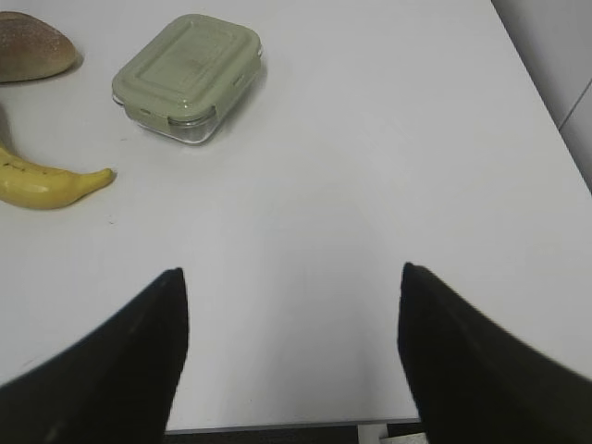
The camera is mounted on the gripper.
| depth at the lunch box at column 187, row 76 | 420 mm |
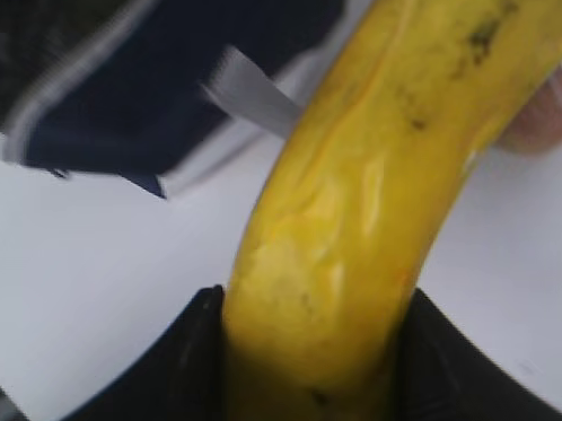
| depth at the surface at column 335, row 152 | 94 mm |
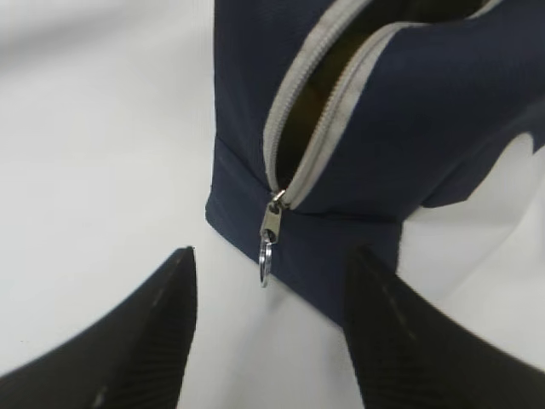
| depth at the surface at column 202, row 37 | 456 mm |
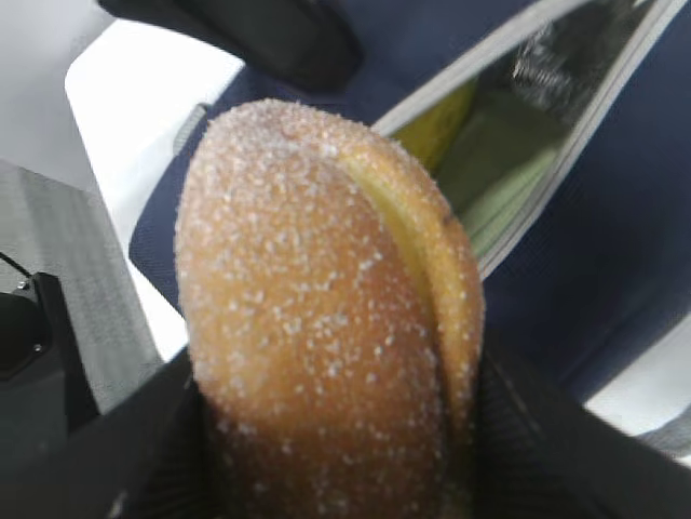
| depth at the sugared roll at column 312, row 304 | 79 mm |
